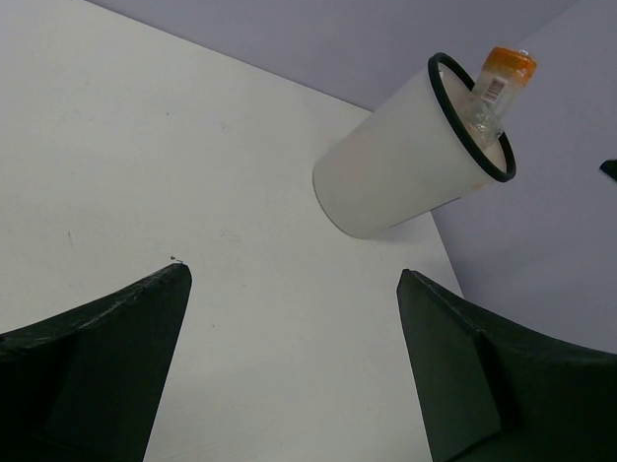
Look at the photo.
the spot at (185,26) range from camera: 54.8 centimetres.
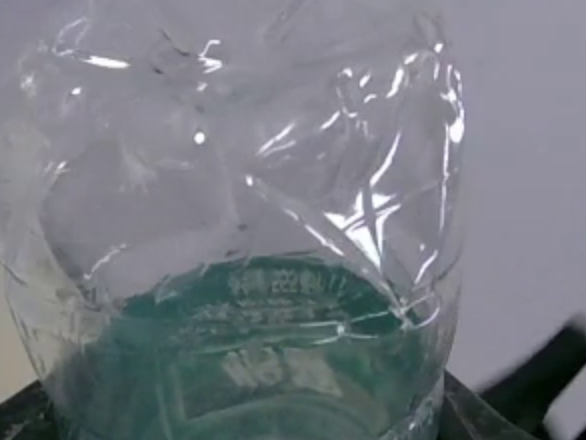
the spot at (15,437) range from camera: 9.7 centimetres.
